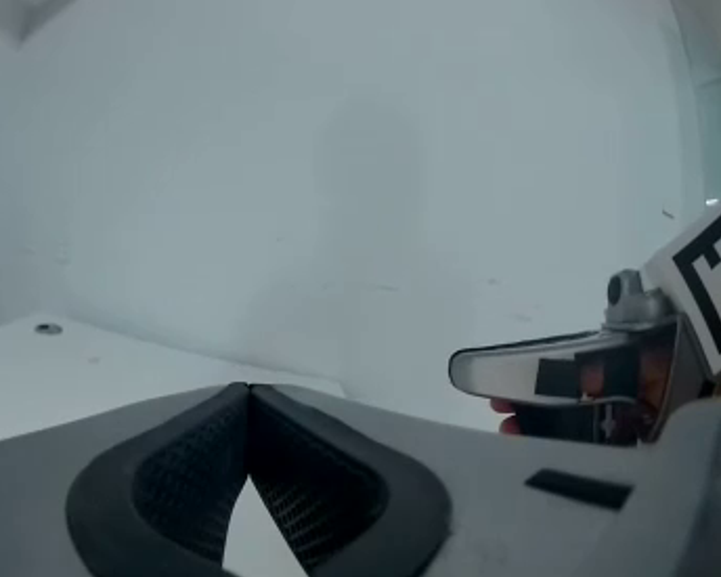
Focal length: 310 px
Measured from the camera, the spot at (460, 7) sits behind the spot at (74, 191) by 14.2 cm.
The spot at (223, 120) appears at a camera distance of 64.4 cm.
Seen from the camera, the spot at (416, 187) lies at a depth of 77.5 cm.
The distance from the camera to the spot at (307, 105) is 68.3 cm.
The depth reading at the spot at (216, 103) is 63.3 cm.
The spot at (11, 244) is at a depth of 55.3 cm.
